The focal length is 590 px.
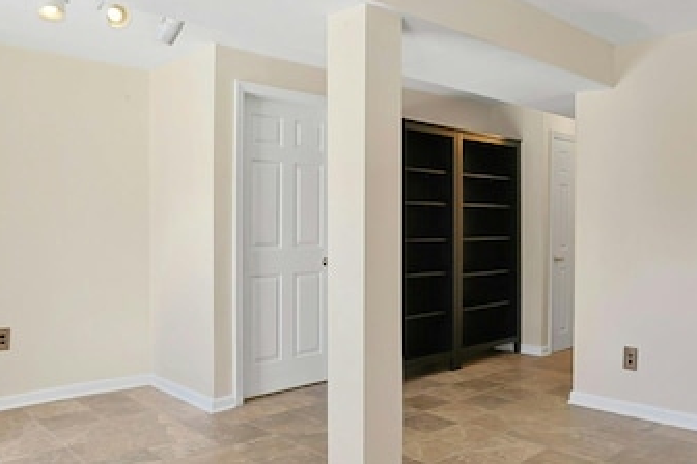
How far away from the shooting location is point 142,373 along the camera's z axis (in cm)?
461

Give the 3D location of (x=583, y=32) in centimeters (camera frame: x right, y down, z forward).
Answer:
(141, -119, 336)

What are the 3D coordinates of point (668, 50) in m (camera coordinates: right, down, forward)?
(1.95, -1.10, 3.37)

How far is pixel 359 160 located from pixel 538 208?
3.39m

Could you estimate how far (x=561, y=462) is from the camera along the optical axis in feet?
9.43

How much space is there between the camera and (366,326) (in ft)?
7.81

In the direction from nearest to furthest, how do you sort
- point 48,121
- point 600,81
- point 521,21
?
1. point 521,21
2. point 600,81
3. point 48,121

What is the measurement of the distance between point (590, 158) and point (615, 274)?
2.56ft

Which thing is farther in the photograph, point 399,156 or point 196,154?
point 196,154

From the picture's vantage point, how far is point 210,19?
2.60 metres

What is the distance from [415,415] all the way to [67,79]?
3247 mm

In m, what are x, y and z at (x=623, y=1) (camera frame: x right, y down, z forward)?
(1.42, -1.19, 2.89)

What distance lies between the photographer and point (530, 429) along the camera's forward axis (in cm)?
335

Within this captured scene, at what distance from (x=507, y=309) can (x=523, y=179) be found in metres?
1.24

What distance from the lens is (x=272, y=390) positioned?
4209 millimetres

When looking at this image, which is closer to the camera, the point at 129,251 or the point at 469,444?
the point at 469,444

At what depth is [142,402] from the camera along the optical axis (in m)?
4.17

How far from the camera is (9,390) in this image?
4.14 m

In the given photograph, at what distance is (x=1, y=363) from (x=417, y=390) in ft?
8.94

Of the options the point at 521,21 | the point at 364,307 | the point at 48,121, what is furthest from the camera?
the point at 48,121

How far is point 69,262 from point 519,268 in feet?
11.9

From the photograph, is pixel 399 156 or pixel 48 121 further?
pixel 48 121

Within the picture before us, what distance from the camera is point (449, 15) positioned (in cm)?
256
